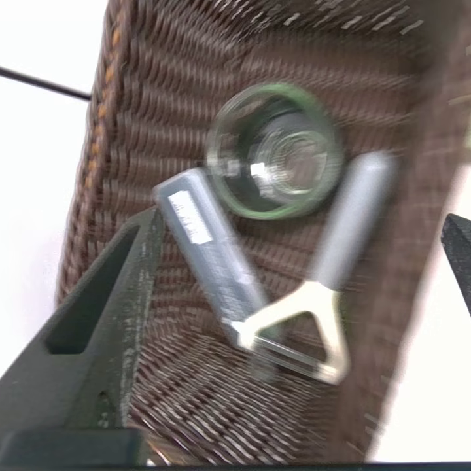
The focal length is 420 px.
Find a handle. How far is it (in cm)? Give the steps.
Location: (367, 182)
Endpoints: (321, 283), (382, 152)
Apparent span = √((382 - 321)² + (283 - 152)²) = 145 px
Real span ≈ 8.7 cm
Distance = focal length · real span / apparent span = 420 · 8.7 / 145 = 25.2 cm
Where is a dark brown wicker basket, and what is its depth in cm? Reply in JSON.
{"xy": [385, 56], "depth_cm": 25.7}
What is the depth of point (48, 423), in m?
0.06
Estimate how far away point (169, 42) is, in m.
0.26
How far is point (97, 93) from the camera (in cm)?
24.0
